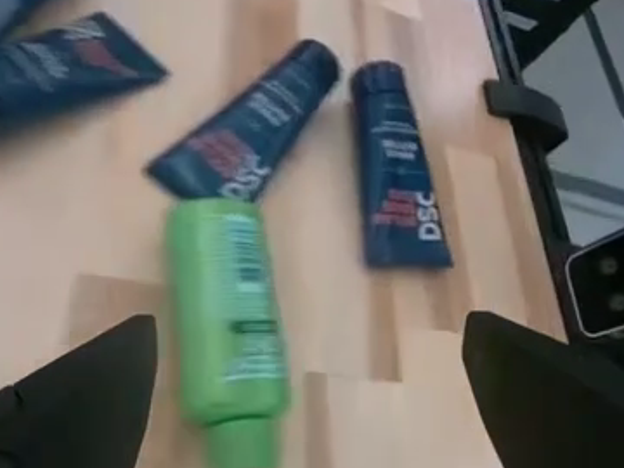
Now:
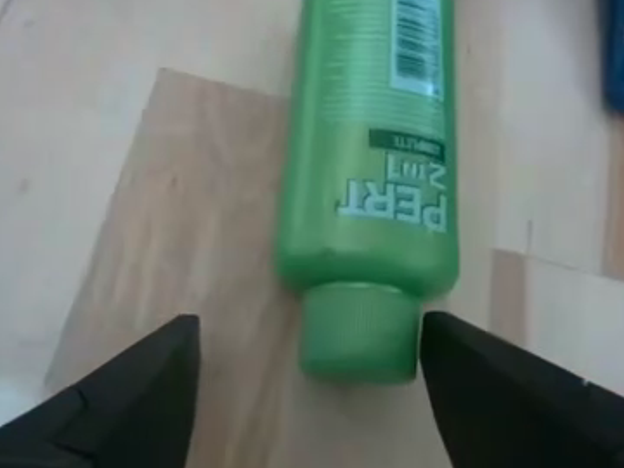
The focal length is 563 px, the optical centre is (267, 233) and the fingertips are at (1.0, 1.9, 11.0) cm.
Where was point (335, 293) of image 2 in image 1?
[224, 428]
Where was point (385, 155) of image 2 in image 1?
[241, 337]
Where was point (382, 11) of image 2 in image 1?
[224, 238]
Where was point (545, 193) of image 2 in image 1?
[333, 328]
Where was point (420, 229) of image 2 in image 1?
[267, 380]
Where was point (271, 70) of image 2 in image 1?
[154, 264]
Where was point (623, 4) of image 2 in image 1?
[371, 198]
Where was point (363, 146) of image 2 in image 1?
[227, 334]
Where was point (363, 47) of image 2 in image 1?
[216, 266]
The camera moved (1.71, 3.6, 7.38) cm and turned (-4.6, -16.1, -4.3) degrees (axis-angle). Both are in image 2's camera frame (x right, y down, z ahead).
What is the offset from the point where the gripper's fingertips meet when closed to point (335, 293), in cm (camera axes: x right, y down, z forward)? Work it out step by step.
Same point in image 1: (224, 428)
Lens distortion: small
Without the rotation = (224, 428) rotated by (4.6, 16.1, 4.3) degrees = (370, 383)
Shift in y = 383 - 293 = 90 px
Pixels from centre = 383 - 233 = 150 px
Depth = (focal length * move down - pixels from centre * move ahead) / shift = (563 * 3.6 - 150 * 7.38) / 90 = (2026.8 - 1107) / 90 = 919.8 / 90 = 10.2 cm
Right of the camera = (x - centre x) * depth / focal length = (335 - 267) * 10.2 / 563 = 1.2 cm
Down from the camera = (y - centre y) * depth / focal length = (293 - 233) * 10.2 / 563 = 1.1 cm
Offset = (right, down, depth) - fingertips = (1.2, 1.1, 10.2) - (1.0, 1.9, 11.0) = (0.2, -0.8, -0.8) cm
Between the fingers? maybe
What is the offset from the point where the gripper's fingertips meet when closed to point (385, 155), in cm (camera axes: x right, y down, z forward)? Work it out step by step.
Same point in image 1: (241, 337)
Lens distortion: small
Without the rotation = (241, 337) rotated by (4.6, 16.1, 4.3) degrees = (395, 296)
Shift in y = 296 - 155 = 141 px
Pixels from centre = 296 - 233 = 63 px
Depth = (focal length * move down - pixels from centre * move ahead) / shift = (563 * 3.6 - 63 * 7.38) / 141 = (2026.8 - 464.94) / 141 = 1561.86 / 141 = 11.1 cm
Right of the camera = (x - centre x) * depth / focal length = (385 - 267) * 11.1 / 563 = 2.3 cm
Down from the camera = (y - centre y) * depth / focal length = (155 - 233) * 11.1 / 563 = -1.5 cm
Offset = (right, down, depth) - fingertips = (2.3, -1.5, 11.1) - (1.0, 1.9, 11.0) = (1.3, -3.4, 0.1) cm
Between the fingers? no
